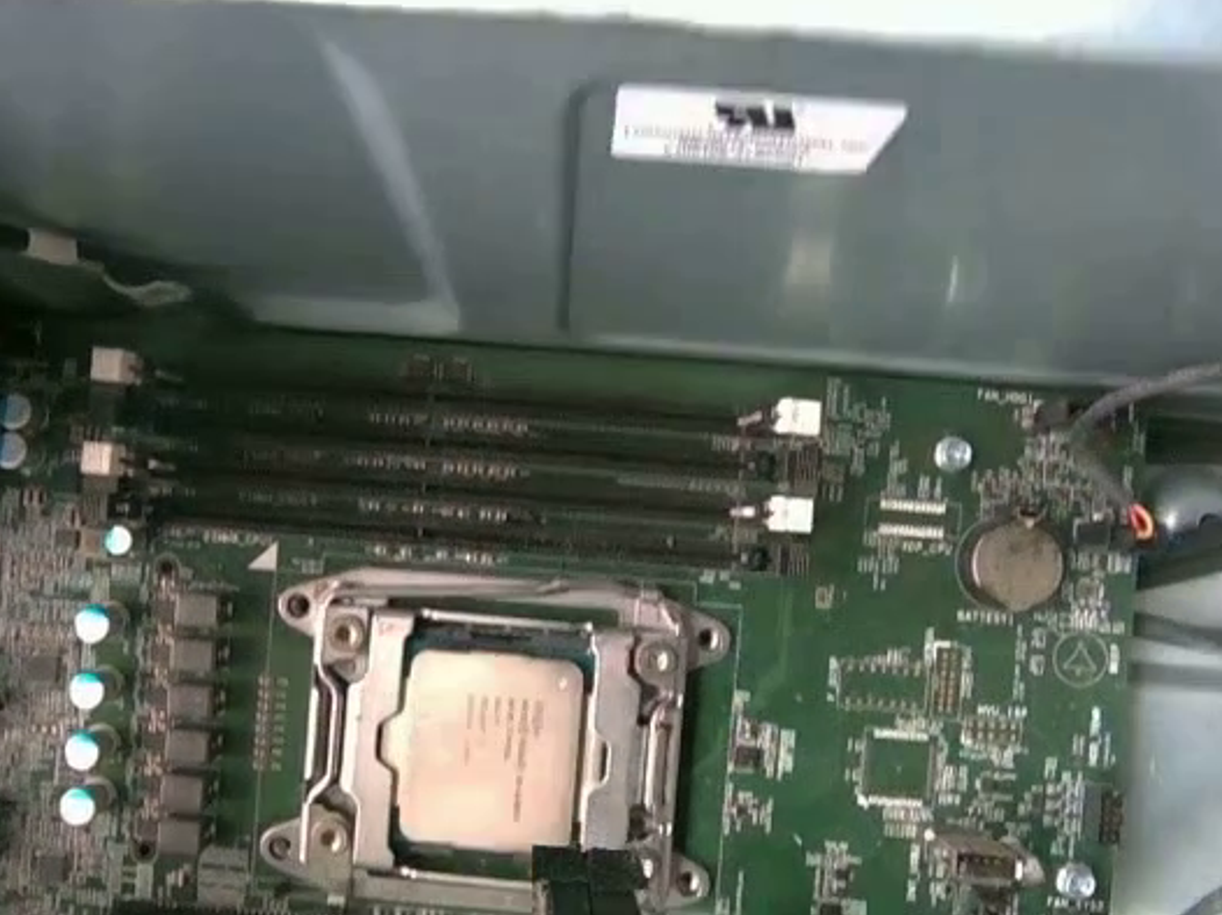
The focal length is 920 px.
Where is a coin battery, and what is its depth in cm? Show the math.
Location: (1011, 563)
Endpoints: (958, 562), (1065, 562)
Apparent size = 1065 − 958 = 107 px
True size ≈ 2.3 cm
Distance = focal length × true size / apparent size = 920 × 2.3 / 107 = 19.8 cm
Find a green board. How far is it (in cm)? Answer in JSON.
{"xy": [904, 760], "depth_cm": 21.1}
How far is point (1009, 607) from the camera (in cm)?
20.4
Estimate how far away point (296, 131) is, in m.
0.117
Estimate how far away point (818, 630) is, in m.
0.212
